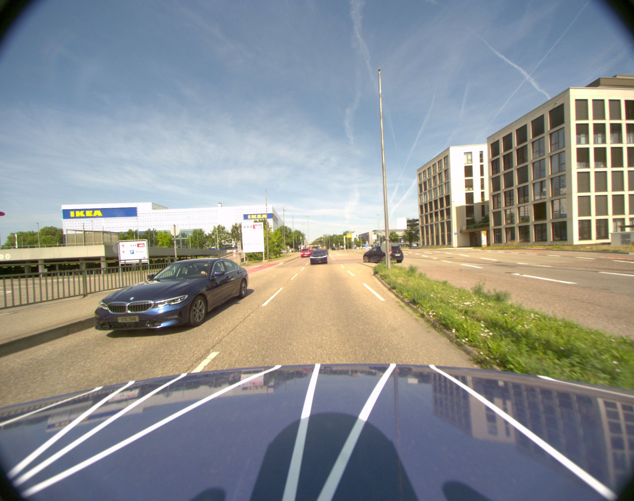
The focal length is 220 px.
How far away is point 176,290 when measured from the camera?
16.1 feet

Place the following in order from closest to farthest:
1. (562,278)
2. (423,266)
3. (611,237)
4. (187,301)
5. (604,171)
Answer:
1. (187,301)
2. (562,278)
3. (423,266)
4. (611,237)
5. (604,171)

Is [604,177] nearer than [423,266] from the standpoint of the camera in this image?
No

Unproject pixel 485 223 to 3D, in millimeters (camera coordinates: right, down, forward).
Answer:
(39150, -6781, 51985)

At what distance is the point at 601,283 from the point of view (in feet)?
26.4

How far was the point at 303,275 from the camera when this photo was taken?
14.9 metres

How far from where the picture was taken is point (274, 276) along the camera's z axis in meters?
15.5

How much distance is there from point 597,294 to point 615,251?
1951cm

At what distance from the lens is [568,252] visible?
70.1 feet

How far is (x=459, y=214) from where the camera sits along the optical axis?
192 feet

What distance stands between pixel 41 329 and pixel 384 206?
1316cm

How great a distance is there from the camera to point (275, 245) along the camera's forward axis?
177 ft

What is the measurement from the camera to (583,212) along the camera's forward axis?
109 ft

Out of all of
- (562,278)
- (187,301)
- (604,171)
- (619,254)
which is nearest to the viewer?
(187,301)

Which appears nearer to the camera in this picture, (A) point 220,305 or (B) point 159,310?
(B) point 159,310

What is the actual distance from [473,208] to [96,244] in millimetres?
74684

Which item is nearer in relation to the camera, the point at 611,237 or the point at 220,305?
the point at 220,305

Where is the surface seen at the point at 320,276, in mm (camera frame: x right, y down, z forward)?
(111, 1416, 13708)

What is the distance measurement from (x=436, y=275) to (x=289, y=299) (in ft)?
26.8

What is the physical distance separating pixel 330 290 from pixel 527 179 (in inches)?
1951

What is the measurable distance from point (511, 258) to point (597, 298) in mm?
16341

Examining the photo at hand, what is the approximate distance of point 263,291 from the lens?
964 cm

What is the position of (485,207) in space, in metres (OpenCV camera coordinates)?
(43.73, -11.83, 58.13)
